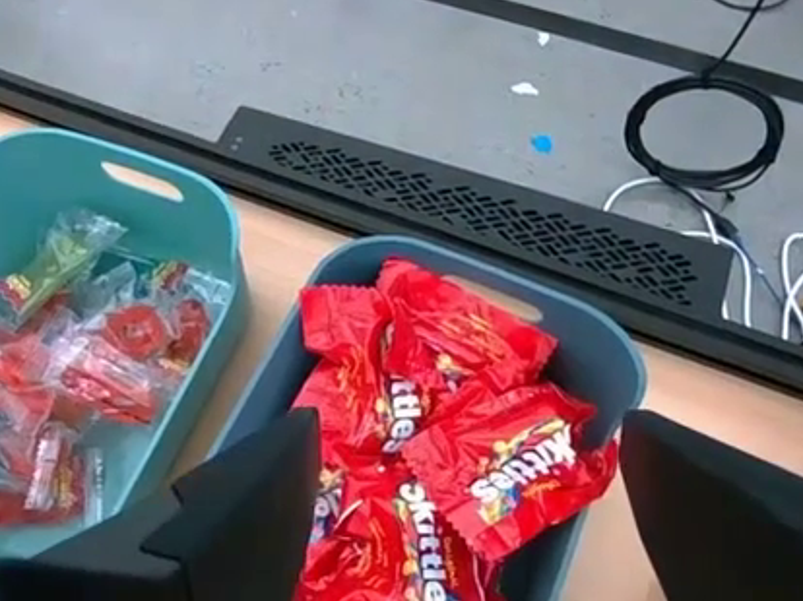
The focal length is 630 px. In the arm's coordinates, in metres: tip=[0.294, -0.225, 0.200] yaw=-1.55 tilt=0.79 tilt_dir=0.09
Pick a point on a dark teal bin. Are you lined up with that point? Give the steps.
Dark teal bin: at (594, 369)
Where the gripper would land if lowered vertically: (468, 522)
Gap right in the image ≈ 0.055 m
Gap up in the image ≈ 0.061 m
Image right, in the arm's axes = (cos(yaw), sin(yaw)) = (cos(-1.55), sin(-1.55)) = (0.021, -1.000)
Image up, in the arm's axes = (-sin(yaw), cos(yaw)) = (1.000, 0.021)
Move = gap right × image right + gap up × image up = 0.055 × (0.021, -1.000) + 0.061 × (1.000, 0.021) = (0.062, -0.054) m
Target = tip + move = (0.294, -0.225) + (0.062, -0.054) = (0.356, -0.279) m
Distance to move = √(0.062² + (-0.054)²) = 0.082 m
Lined up (within 0.02 m)? 0.082 ≥ 0.02, so no
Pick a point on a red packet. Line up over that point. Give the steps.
Red packet: at (503, 468)
Where the gripper would land if lowered vertically: (468, 522)
Gap right in the image ≈ 0.014 m
Gap up in the image ≈ 0.020 m
Image right, in the arm's axes = (cos(yaw), sin(yaw)) = (cos(-1.55), sin(-1.55)) = (0.021, -1.000)
Image up, in the arm's axes = (-sin(yaw), cos(yaw)) = (1.000, 0.021)
Move = gap right × image right + gap up × image up = 0.014 × (0.021, -1.000) + 0.020 × (1.000, 0.021) = (0.020, -0.014) m
Target = tip + move = (0.294, -0.225) + (0.020, -0.014) = (0.314, -0.239) m
Distance to move = √(0.020² + (-0.014)²) = 0.024 m
Lined up already (within 0.02 m)? 0.024 ≥ 0.02, so no
